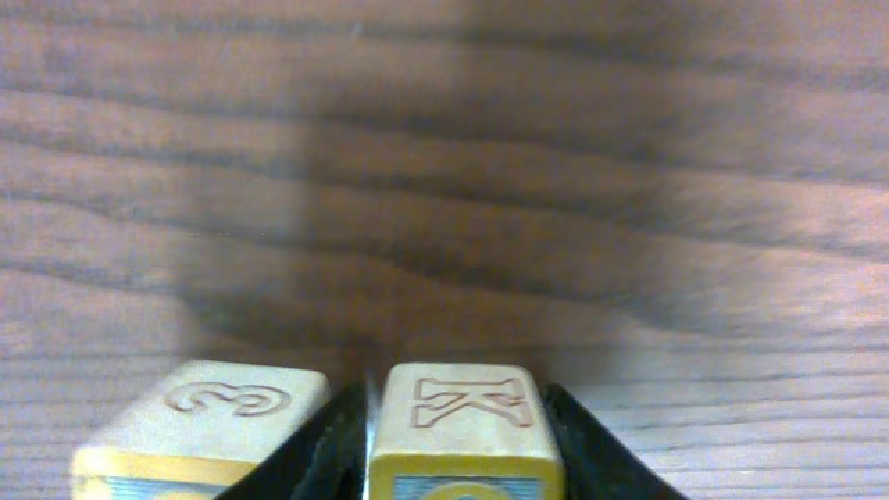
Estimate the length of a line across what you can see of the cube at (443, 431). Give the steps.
Real size ≈ 2.8 cm
Opposite edges: (377, 431), (550, 431)
Size in pixels = 550 − 377 = 173 px
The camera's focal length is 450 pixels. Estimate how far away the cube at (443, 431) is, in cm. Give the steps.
Distance = focal length × real size / size in pixels = 450 × 2.8 / 173 = 7.3 cm
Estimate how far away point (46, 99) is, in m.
0.084
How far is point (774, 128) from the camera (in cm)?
8.7
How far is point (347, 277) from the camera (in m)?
0.092
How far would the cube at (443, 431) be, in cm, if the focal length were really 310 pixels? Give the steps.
Distance = focal length × real size / size in pixels = 310 × 2.8 / 173 = 5.0 cm
